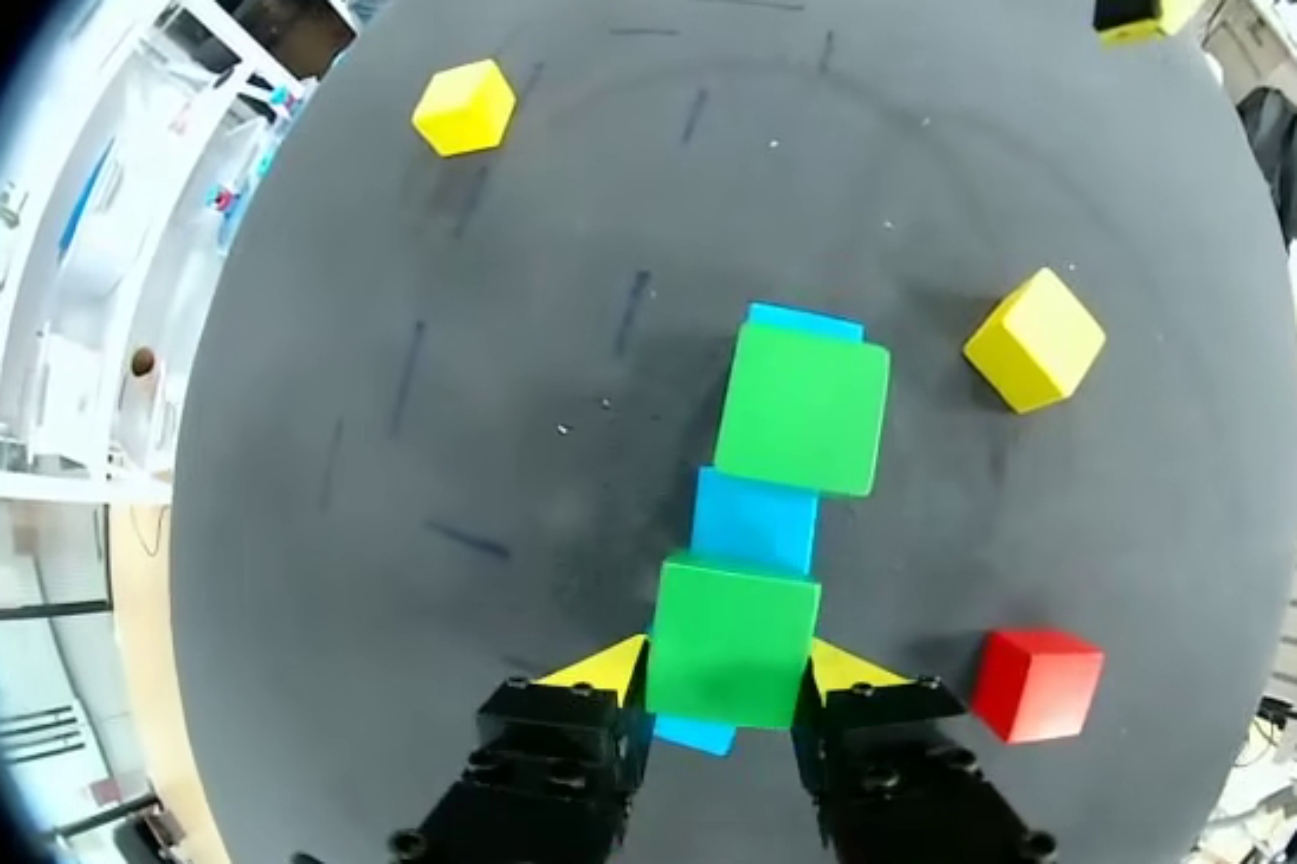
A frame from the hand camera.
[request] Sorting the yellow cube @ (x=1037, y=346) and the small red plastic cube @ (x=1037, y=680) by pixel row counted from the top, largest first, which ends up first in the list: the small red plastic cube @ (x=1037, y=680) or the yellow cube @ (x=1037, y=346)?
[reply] the small red plastic cube
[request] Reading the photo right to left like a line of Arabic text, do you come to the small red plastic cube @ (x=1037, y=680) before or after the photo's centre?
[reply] before
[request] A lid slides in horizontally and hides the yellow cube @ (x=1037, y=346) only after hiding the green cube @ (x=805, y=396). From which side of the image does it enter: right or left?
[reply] left
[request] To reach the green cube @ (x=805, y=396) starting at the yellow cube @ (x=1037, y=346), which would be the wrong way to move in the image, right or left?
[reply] right
